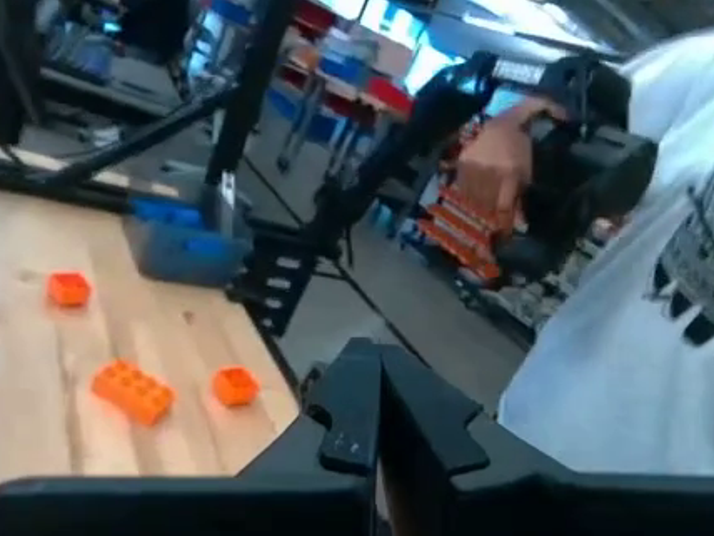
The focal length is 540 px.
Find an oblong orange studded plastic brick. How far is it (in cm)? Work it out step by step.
Position in the image: (234, 384)
Edges: (212, 387), (257, 387)
Apparent span = 257 − 212 = 45 px
Physical span ≈ 4.5 cm
Distance = focal length × physical span ÷ apparent span = 540 × 4.5 ÷ 45 = 54.0 cm
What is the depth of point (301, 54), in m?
4.000
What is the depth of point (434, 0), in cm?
464.5
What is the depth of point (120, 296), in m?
0.625
